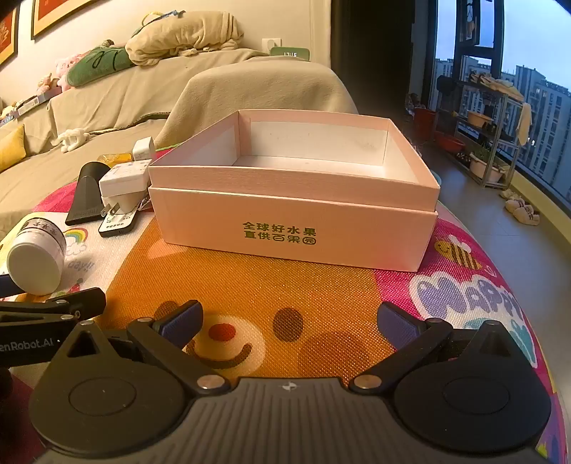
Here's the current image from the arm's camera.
Need the closer of the spot at (x=129, y=239) and the spot at (x=371, y=43) to the camera.
The spot at (x=129, y=239) is closest.
Who's farther from the camera here, the spot at (x=490, y=120) or the spot at (x=411, y=129)?
The spot at (x=411, y=129) is further.
i need the depth for the spot at (x=402, y=197)
The camera is 150 millimetres from the spot at (x=402, y=197).
